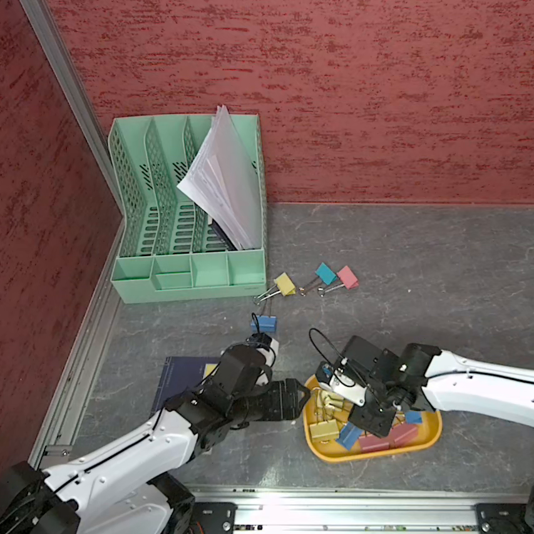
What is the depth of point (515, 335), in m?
0.995
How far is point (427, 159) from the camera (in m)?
1.153
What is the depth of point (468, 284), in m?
1.083
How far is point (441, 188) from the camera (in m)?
1.230
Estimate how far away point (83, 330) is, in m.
1.049
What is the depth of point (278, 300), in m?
1.042
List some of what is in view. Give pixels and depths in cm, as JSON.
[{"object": "dark blue notebook", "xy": [180, 373], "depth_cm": 92.9}, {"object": "white papers in organizer", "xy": [223, 177], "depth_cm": 95.8}, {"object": "green plastic desk organizer", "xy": [170, 248], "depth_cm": 113.1}]
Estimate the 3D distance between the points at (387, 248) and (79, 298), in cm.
73.9
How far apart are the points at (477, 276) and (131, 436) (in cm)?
82.7
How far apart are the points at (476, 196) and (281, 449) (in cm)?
82.9
